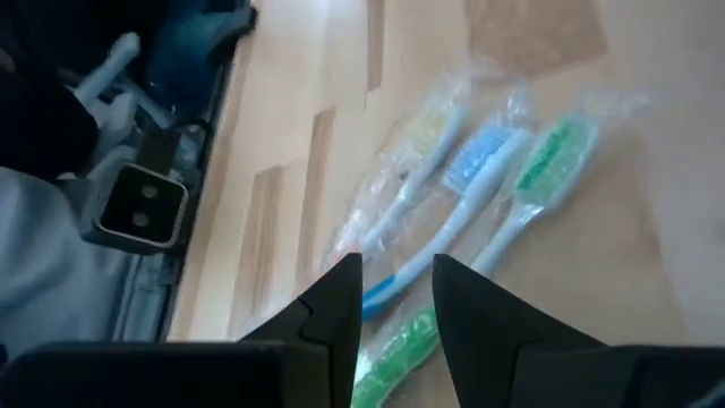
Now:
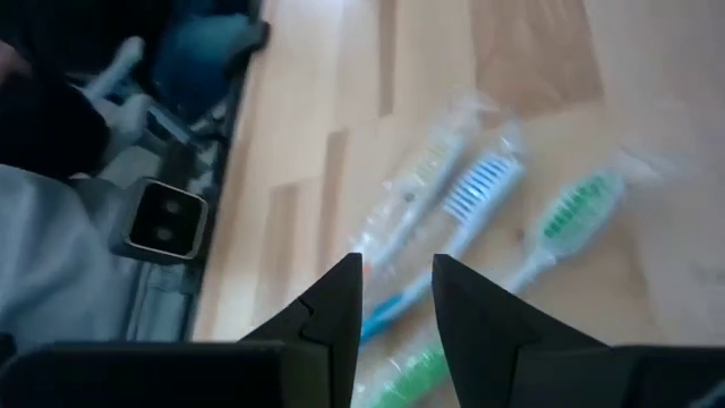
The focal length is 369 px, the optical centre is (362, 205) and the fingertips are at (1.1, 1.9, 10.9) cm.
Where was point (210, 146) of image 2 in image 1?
[192, 135]
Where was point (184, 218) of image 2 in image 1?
[162, 204]
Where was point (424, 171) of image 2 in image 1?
[420, 143]
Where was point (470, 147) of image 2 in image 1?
[470, 115]
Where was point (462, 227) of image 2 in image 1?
[462, 200]
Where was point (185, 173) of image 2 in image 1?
[164, 159]
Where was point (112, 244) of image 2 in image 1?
[84, 232]
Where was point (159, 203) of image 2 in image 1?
[134, 188]
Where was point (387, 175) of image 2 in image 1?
[378, 149]
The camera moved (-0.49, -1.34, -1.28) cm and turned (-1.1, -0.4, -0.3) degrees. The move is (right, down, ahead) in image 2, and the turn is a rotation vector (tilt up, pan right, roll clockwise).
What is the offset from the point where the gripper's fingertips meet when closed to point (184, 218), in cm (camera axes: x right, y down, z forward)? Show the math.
Same point in image 1: (162, 204)
Lens distortion: small
Without the rotation = (162, 204) rotated by (1.1, 0.4, 0.3) degrees = (165, 196)
Shift in y = 196 - 218 = -22 px
Pixels from centre = 196 - 205 = -9 px
Depth = (focal length * move down - pixels from centre * move ahead) / shift = (369 * (-1.34) - (-9) * (-1.28)) / (-22) = (-494.46 - 11.52) / (-22) = -505.98 / (-22) = 23.0 cm
Right of the camera = (x - centre x) * depth / focal length = (184 - 362) * 23.0 / 369 = -11.1 cm
Down from the camera = (y - centre y) * depth / focal length = (218 - 205) * 23.0 / 369 = 0.8 cm
From the fingertips = (right, down, depth) - fingertips = (-11.1, 0.8, 23.0) - (1.1, 1.9, 10.9) = (-12.2, -1.1, 12.1) cm
Between the fingers? no
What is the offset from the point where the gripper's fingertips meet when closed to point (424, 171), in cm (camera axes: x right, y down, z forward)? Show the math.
Same point in image 1: (420, 143)
Lens distortion: small
Without the rotation = (420, 143) rotated by (1.1, 0.4, 0.3) degrees = (423, 136)
Shift in y = 136 - 171 = -35 px
Pixels from centre = 136 - 205 = -69 px
Depth = (focal length * move down - pixels from centre * move ahead) / shift = (369 * (-1.34) - (-69) * (-1.28)) / (-35) = (-494.46 - 88.32) / (-35) = -582.78 / (-35) = 16.7 cm
Right of the camera = (x - centre x) * depth / focal length = (424 - 362) * 16.7 / 369 = 2.8 cm
Down from the camera = (y - centre y) * depth / focal length = (171 - 205) * 16.7 / 369 = -1.5 cm
From the fingertips = (right, down, depth) - fingertips = (2.8, -1.5, 16.7) - (1.1, 1.9, 10.9) = (1.7, -3.4, 5.8) cm
Between the fingers? no
